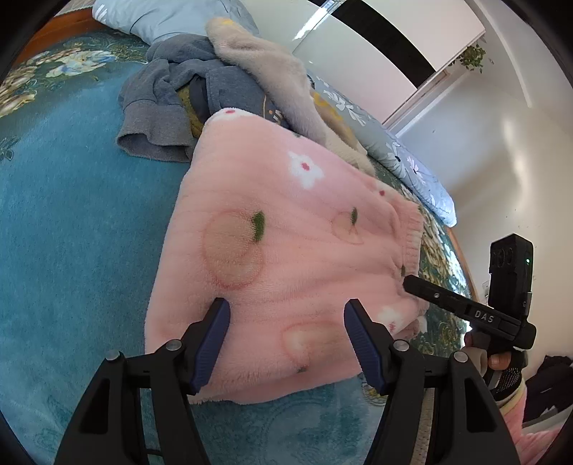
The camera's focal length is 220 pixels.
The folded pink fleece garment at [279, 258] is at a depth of 5.5 inches.
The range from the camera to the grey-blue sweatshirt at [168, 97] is 7.4 inches.
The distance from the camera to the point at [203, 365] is 2.8 inches.
